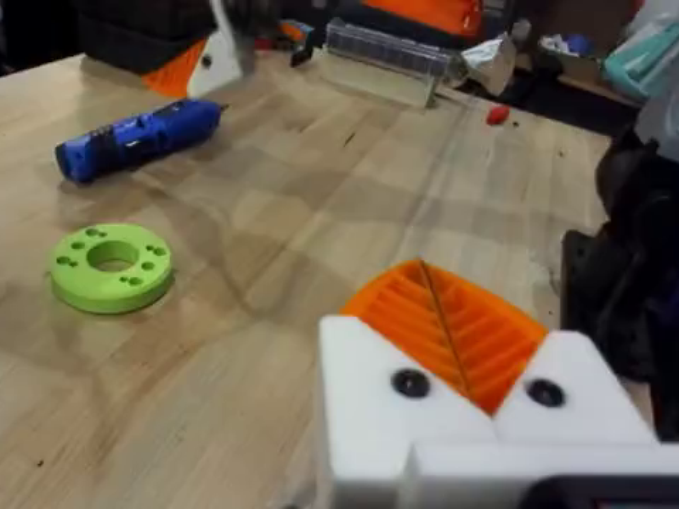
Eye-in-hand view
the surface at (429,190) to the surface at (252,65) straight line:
276 millimetres.
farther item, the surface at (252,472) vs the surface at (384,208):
The surface at (384,208).
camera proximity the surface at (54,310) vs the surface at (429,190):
The surface at (54,310).
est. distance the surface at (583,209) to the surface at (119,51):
649 millimetres.
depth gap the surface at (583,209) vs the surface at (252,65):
239 millimetres.
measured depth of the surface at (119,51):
702 millimetres.
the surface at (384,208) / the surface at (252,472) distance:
337 millimetres.
